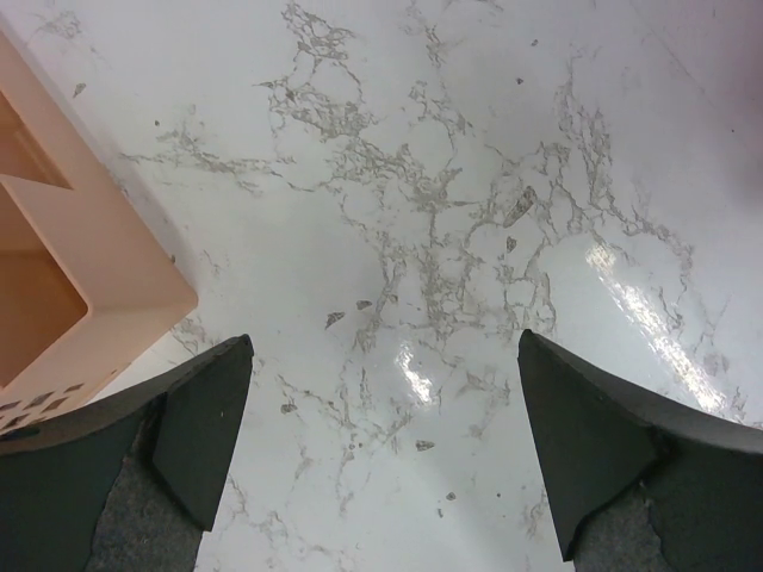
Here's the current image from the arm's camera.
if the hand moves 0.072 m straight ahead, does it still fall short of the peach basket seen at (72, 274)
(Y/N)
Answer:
N.
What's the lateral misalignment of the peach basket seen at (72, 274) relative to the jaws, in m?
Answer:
Compared with the fingertips, the peach basket seen at (72, 274) sits off to the side by 0.140 m to the left.
